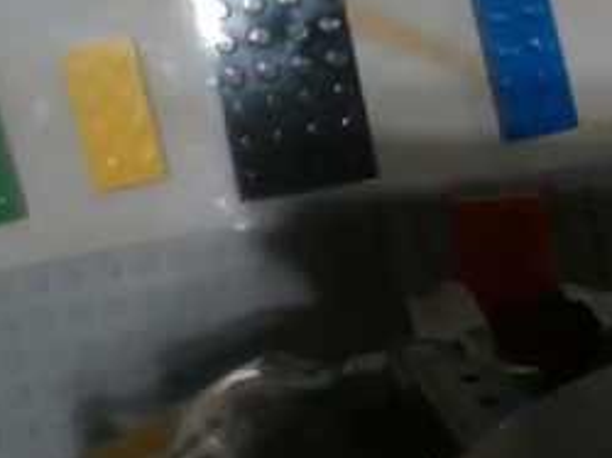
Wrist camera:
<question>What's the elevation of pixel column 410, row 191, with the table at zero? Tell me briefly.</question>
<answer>It's 0.0 cm up.</answer>
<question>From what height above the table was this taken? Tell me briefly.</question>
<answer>It's 25.1 cm up.</answer>
